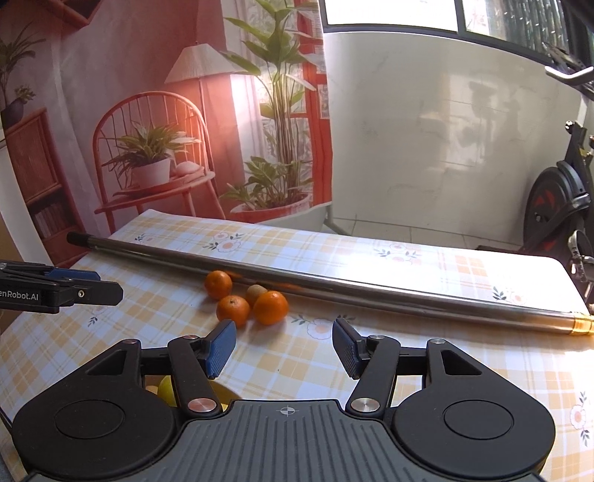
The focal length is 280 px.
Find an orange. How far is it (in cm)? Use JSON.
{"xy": [271, 307], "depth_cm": 29.0}
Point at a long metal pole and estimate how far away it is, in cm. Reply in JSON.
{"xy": [337, 290], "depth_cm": 30.4}
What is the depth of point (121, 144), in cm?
74.4
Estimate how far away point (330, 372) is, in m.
0.244
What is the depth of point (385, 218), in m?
1.361
